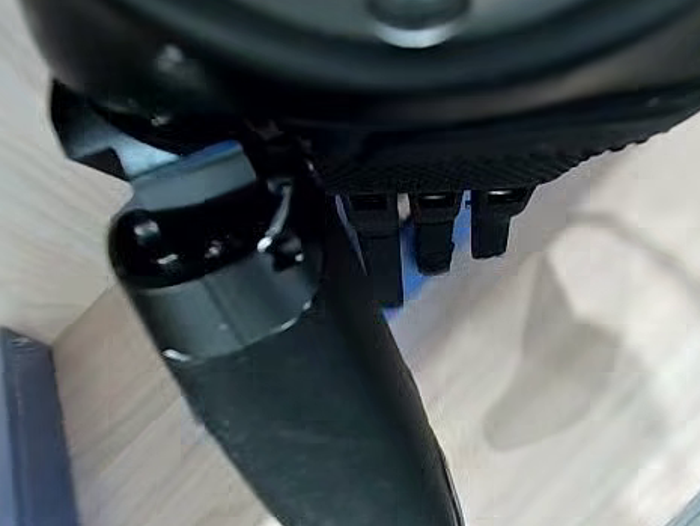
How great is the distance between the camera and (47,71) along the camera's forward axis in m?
0.30

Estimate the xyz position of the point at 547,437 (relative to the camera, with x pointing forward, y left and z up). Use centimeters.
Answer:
(17.2, -8.1, -7.1)

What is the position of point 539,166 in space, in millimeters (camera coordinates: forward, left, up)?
(68, -29, 14)

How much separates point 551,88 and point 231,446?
6.6cm

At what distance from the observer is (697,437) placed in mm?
153

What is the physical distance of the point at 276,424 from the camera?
0.07 meters

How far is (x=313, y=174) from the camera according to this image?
0.210 feet

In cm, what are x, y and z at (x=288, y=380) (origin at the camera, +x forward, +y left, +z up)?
(6.2, 0.8, -1.6)

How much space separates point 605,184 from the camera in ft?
0.72

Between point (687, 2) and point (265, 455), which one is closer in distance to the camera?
point (687, 2)

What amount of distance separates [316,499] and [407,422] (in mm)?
20

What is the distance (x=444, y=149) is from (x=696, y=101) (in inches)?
1.37

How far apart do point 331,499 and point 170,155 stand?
0.06 m

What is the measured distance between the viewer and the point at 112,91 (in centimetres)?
5.8

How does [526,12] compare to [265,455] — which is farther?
[265,455]

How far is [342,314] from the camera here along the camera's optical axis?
0.06 m

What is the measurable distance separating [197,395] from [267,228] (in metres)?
0.03

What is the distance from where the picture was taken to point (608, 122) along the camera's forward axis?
5.8 centimetres

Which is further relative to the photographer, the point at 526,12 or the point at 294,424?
the point at 294,424

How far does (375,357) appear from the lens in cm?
7.1

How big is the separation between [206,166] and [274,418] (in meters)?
0.04
